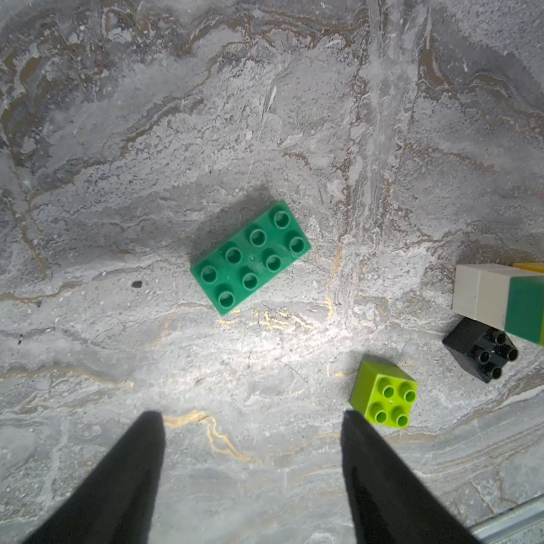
Operator: Are both of these false from the camera's view: 'the lime brick seen at (384, 390) is right of the gripper' and 'the gripper is left of the lime brick seen at (384, 390)'?
Robot: No
Operator: Which side border of the image, right or left, has more space between it and the lime brick seen at (384, 390)?
Robot: Left
Operator: A curtain is lowered over the photo from its top edge. Which of the long green brick seen at (269, 244) or the lime brick seen at (384, 390) gets covered first?
Robot: The long green brick
Operator: Ranked by vertical place in the image, with rank 1 nearest the top edge, which of the long green brick seen at (269, 244) or the lime brick seen at (384, 390) has the lower-numbered rank?
Robot: The long green brick
